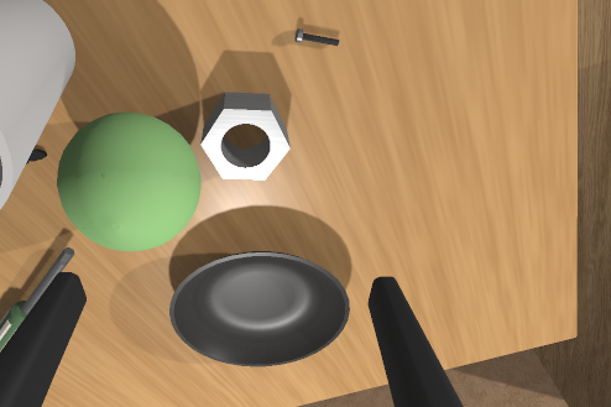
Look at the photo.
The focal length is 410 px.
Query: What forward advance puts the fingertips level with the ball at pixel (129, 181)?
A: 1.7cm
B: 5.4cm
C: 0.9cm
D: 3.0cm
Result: B
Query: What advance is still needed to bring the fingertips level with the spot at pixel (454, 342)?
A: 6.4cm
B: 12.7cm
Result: B
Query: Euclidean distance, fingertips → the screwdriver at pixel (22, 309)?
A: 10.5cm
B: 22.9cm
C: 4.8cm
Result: B
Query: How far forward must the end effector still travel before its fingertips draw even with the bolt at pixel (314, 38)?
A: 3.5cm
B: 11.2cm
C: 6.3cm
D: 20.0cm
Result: B
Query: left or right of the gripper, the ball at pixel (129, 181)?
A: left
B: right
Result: A
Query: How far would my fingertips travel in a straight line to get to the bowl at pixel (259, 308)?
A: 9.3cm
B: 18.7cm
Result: B
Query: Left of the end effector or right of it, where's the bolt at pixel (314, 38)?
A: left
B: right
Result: B
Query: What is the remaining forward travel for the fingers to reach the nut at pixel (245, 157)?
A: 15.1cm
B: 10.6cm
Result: B
